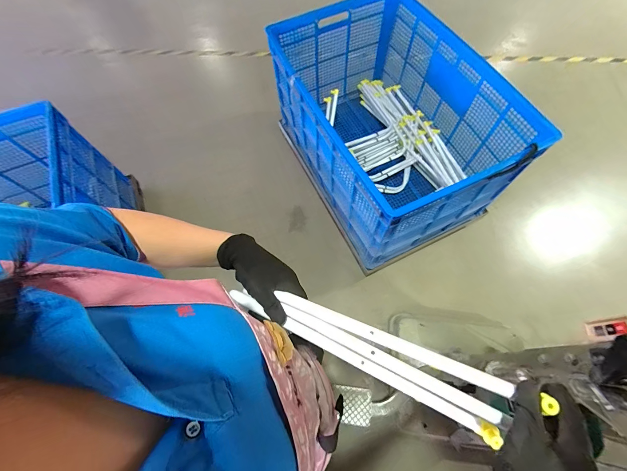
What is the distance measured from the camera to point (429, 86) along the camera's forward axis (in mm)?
1536

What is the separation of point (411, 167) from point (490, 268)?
2.159 ft

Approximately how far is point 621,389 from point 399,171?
1359 mm

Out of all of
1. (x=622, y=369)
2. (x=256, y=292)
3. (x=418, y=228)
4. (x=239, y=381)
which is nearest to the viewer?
(x=239, y=381)

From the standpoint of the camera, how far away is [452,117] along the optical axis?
1.442m

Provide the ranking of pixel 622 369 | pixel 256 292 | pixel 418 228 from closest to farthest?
pixel 622 369 < pixel 256 292 < pixel 418 228

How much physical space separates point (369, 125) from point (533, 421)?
1637 millimetres

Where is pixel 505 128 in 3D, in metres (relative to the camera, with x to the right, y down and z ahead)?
(0.787, -0.439, 1.204)

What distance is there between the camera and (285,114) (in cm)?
161.2

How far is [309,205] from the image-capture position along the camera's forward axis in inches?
64.14

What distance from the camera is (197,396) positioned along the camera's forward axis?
0.643 ft

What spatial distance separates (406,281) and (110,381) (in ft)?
4.725

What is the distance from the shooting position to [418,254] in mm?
1515

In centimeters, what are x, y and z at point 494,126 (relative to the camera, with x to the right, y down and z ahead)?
(74.8, -45.2, 121.8)

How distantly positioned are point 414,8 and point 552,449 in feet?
5.276

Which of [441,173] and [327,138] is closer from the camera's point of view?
[327,138]

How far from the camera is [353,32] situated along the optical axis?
1.454 m

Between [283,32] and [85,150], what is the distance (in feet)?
3.454

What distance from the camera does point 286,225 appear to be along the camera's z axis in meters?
1.651

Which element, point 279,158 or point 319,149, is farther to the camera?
point 279,158

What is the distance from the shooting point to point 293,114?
1.490 meters

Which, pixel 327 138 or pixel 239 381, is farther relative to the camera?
pixel 327 138

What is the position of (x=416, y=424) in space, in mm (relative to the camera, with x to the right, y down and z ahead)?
(427, 781, 1215)
